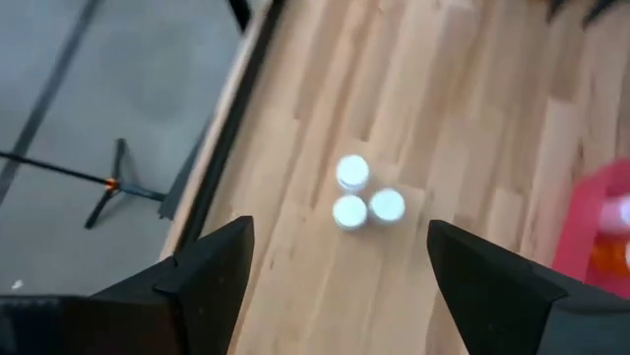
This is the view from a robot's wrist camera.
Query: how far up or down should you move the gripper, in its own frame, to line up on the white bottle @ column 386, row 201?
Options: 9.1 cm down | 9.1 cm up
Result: 9.1 cm down
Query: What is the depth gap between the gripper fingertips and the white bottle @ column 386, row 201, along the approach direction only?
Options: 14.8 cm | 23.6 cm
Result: 23.6 cm
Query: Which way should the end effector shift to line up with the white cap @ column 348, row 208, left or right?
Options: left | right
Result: right
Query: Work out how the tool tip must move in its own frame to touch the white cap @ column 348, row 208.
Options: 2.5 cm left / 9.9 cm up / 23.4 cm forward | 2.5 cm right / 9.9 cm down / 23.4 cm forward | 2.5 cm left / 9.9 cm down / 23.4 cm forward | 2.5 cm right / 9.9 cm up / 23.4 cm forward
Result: 2.5 cm right / 9.9 cm down / 23.4 cm forward
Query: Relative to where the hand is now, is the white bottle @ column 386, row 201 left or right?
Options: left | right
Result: right
